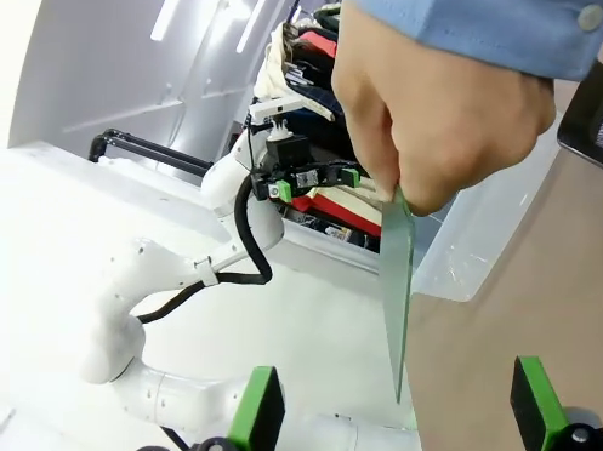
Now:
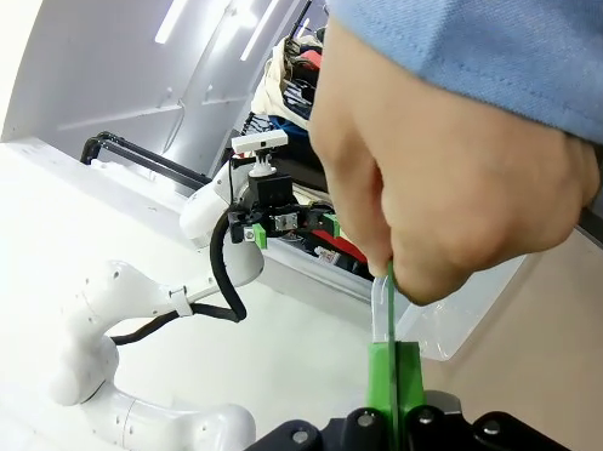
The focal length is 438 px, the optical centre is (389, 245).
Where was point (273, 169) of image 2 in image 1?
[290, 133]
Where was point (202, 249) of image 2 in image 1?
[224, 217]
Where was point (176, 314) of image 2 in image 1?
[202, 284]
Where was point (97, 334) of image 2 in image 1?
[124, 310]
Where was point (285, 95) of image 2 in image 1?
[287, 77]
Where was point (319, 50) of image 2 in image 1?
[319, 29]
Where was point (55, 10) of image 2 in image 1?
[52, 14]
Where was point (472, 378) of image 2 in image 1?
[495, 313]
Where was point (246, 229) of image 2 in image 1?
[271, 186]
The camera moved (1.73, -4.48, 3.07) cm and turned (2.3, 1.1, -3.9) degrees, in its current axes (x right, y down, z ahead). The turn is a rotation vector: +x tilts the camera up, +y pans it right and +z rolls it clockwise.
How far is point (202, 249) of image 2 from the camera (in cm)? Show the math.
Match in image 1: (224, 217)
Lens distortion: too large to triangulate
Depth: about 69.0 cm
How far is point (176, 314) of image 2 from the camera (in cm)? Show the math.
Match in image 1: (202, 284)
Lens distortion: too large to triangulate
Depth: about 72.3 cm
